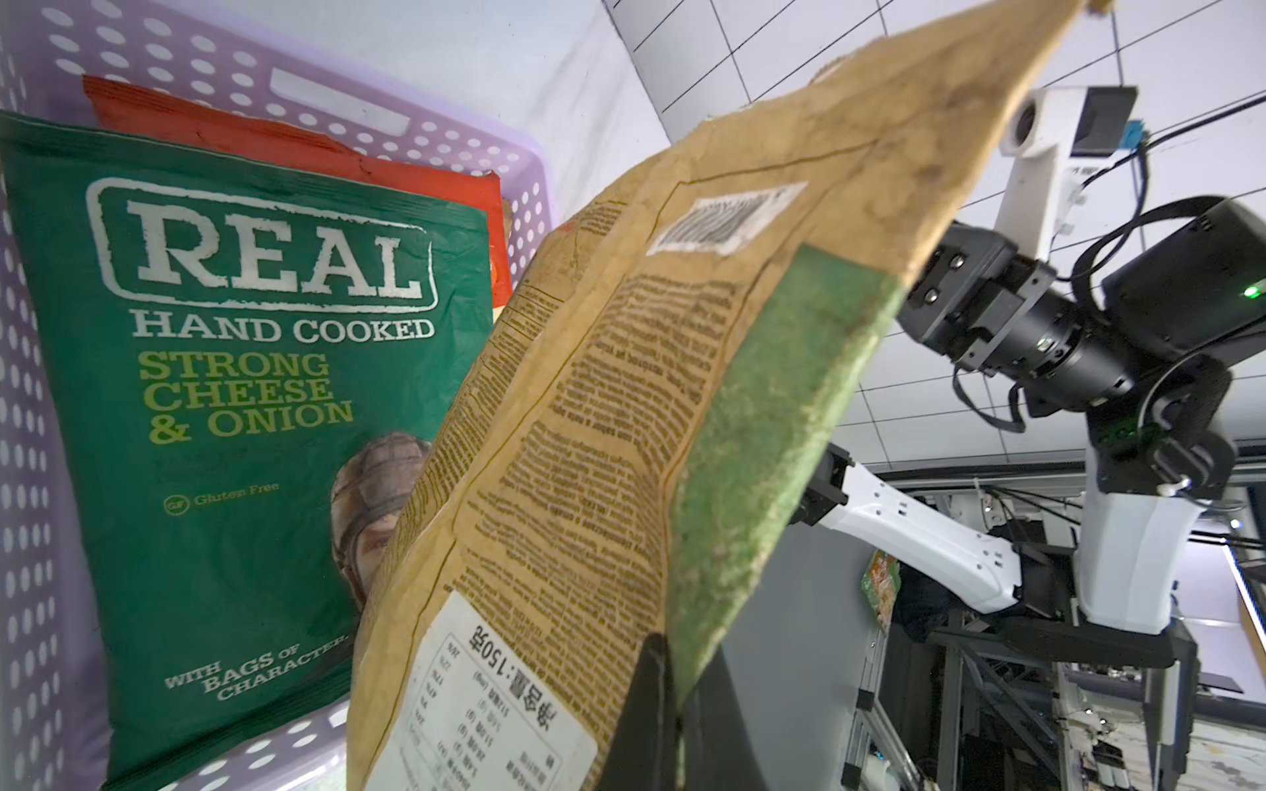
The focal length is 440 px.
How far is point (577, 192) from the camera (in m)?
0.48
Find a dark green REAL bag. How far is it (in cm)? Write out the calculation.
Location: (266, 308)
Opposite edges: (238, 158), (330, 701)
Size in pixels = √((330 − 238)² + (701 − 158)²) = 551 px
Actual size ≈ 25.2 cm
Distance from the camera = focal length × actual size ÷ size in pixels = 440 × 25.2 ÷ 551 = 20.1 cm
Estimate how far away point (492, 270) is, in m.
0.32
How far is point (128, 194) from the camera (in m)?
0.19
